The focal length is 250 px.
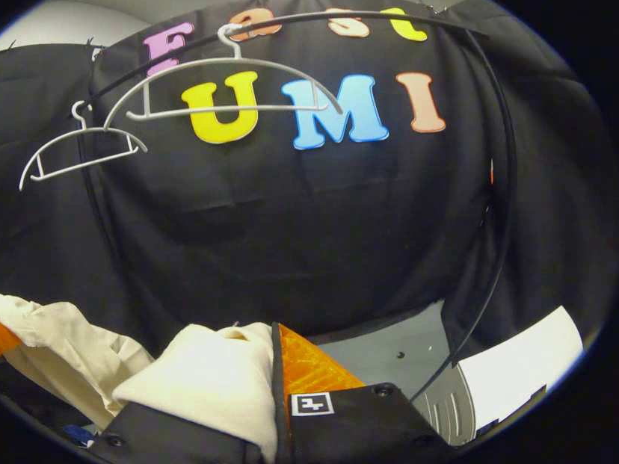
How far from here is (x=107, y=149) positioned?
2.236 feet

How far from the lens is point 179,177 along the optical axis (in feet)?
2.611

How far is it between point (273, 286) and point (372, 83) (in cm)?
104.7

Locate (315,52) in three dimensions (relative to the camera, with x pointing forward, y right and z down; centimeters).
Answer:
(66.2, 6.3, -76.4)

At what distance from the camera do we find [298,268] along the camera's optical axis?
100.6 cm

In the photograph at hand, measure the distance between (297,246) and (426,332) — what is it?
1.008m

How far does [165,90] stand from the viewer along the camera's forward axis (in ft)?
2.184

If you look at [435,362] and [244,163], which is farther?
[435,362]

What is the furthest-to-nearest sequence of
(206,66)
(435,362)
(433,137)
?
1. (435,362)
2. (433,137)
3. (206,66)

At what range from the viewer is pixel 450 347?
1.046m

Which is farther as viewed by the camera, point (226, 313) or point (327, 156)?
point (226, 313)

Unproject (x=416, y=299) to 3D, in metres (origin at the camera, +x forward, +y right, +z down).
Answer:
(1.248, 0.636, 0.444)

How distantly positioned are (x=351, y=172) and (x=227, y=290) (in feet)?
2.564

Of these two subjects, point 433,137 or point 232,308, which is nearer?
point 433,137

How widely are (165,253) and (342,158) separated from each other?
34.13 inches

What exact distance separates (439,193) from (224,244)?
94.8 centimetres

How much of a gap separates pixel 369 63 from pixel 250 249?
3.252ft

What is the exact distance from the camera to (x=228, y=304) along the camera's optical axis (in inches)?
41.43

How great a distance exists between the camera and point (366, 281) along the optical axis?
109.3 cm

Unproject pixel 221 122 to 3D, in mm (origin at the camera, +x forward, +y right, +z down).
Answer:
(745, -307, -456)

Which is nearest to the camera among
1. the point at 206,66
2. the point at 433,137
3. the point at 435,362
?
the point at 206,66

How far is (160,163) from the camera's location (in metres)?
0.764

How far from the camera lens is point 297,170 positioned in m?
0.830
